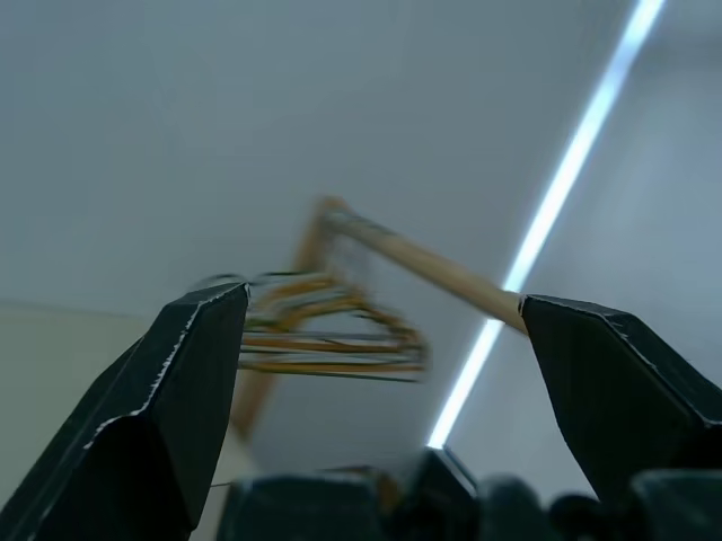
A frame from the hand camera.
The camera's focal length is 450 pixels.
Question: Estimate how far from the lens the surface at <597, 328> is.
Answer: That's 0.076 metres.

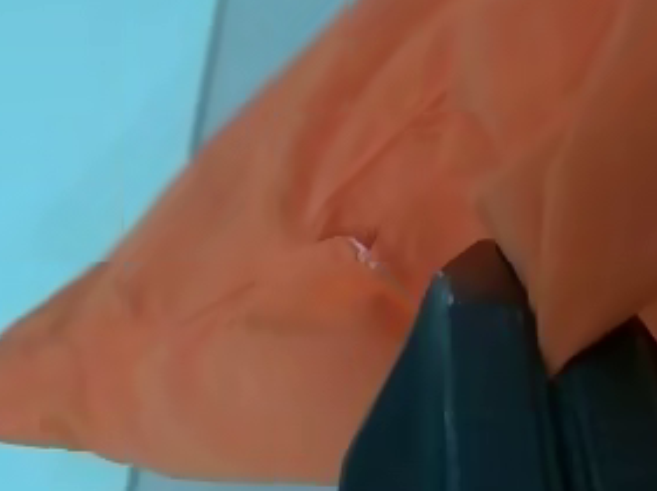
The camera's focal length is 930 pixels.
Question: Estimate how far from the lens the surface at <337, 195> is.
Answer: That's 0.149 metres.

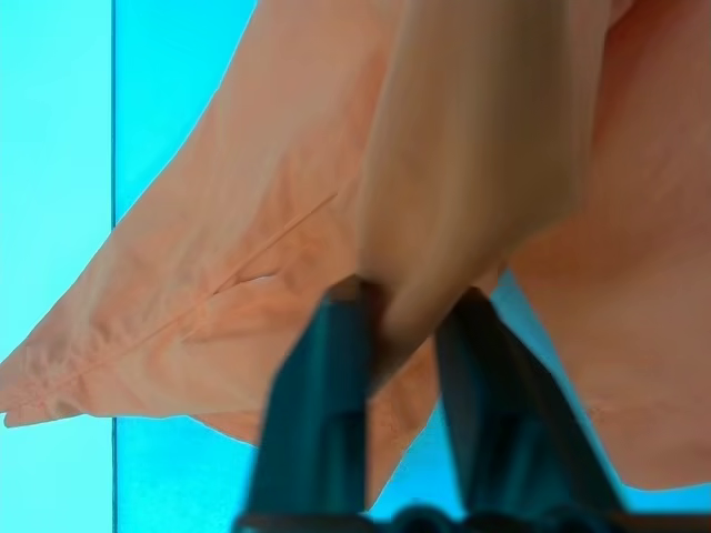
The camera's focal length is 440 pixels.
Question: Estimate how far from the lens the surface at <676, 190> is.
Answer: That's 0.136 metres.

